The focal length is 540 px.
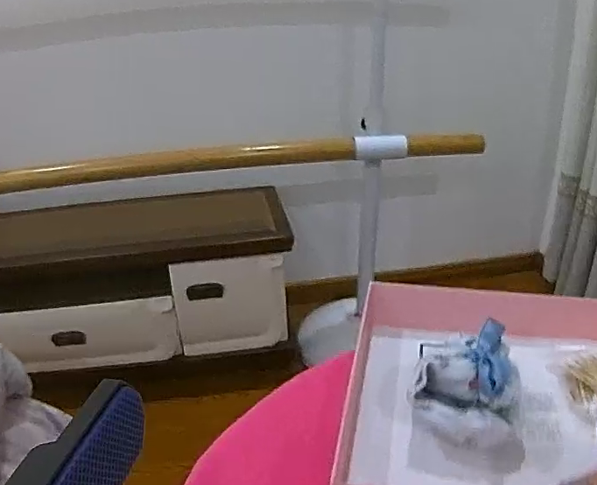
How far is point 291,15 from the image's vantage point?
1381 millimetres

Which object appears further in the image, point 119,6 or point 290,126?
point 290,126

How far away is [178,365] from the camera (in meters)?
1.534

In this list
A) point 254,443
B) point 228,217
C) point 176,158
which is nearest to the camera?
point 254,443

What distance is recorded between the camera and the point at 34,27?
1259 millimetres

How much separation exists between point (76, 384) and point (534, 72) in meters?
1.697

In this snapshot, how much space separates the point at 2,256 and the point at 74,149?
363mm

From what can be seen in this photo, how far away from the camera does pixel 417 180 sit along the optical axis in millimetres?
1705

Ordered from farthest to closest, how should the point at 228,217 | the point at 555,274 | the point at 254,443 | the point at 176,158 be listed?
the point at 555,274, the point at 228,217, the point at 176,158, the point at 254,443

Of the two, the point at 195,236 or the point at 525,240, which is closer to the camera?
the point at 195,236

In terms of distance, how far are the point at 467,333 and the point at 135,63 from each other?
1206mm

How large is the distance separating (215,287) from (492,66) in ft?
3.470

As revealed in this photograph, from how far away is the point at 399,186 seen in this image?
1704 mm

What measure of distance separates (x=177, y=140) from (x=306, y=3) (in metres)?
0.514

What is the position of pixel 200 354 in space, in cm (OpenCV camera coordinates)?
(-26.6, 29.5, 142.5)

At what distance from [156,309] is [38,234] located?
39.7 centimetres

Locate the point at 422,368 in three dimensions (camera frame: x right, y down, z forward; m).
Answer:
(0.089, 0.092, 0.387)

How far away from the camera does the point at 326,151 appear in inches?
48.67

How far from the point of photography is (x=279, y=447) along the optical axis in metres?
0.393

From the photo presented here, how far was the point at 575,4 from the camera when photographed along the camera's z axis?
1504mm

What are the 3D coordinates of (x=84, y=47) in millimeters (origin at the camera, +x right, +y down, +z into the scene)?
(-582, -507, 1316)

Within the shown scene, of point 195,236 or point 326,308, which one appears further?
point 326,308

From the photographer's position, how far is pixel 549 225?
5.943 ft
